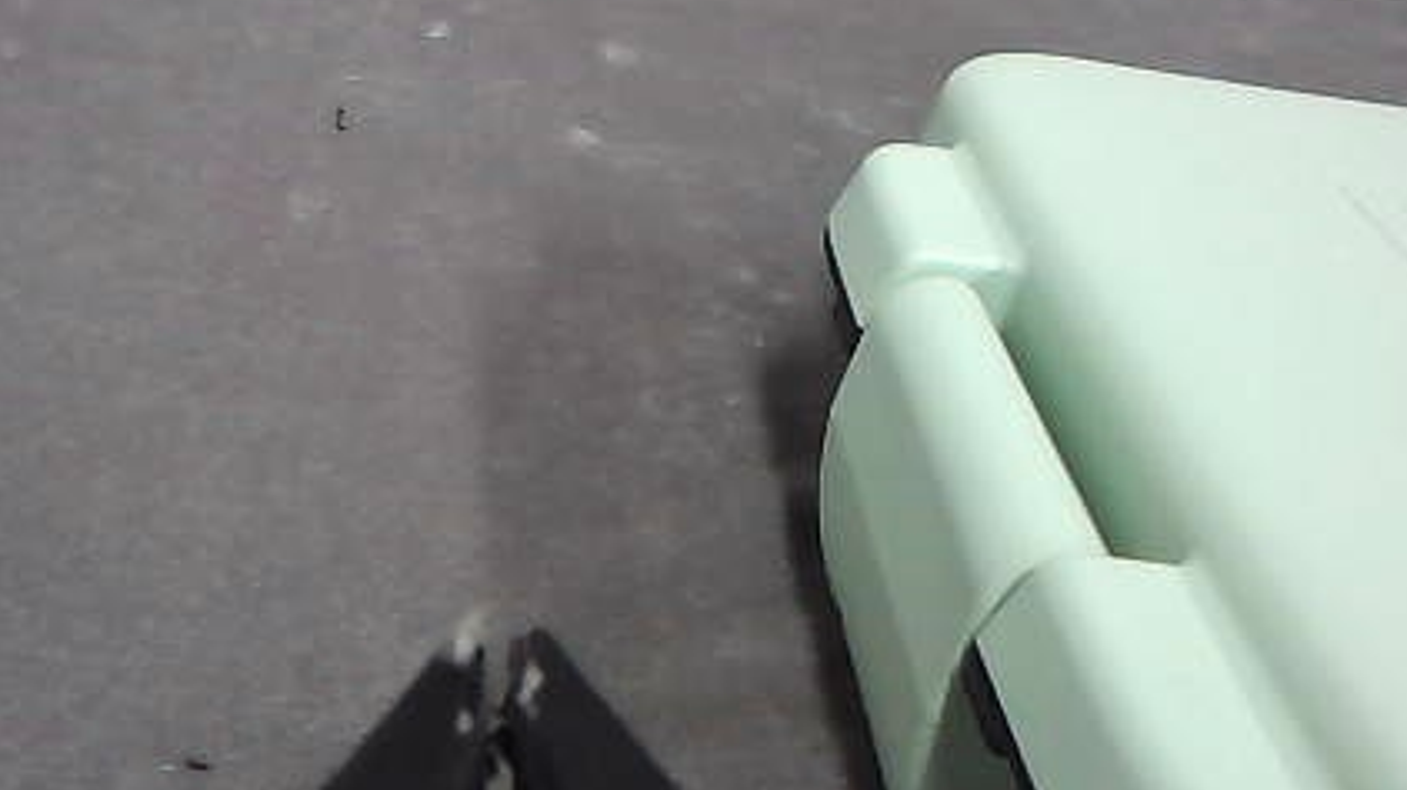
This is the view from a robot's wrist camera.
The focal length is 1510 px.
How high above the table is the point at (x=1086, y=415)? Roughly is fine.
It's 8 centimetres up.

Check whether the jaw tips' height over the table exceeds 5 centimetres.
Yes

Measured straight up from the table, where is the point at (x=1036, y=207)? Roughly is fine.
It's 8 centimetres up.

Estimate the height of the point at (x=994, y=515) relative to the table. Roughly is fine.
Its height is 7 centimetres.

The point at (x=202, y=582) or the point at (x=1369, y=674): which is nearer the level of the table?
The point at (x=202, y=582) is lower.

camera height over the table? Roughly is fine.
It's 21 centimetres up.

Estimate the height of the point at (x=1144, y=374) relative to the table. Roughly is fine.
Its height is 8 centimetres.

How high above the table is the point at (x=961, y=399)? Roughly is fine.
It's 7 centimetres up.

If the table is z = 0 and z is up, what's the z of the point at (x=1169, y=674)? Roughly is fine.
It's 8 centimetres up.

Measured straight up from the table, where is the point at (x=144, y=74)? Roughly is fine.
It's 0 centimetres up.

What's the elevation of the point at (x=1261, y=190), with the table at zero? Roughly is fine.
Its height is 9 centimetres.

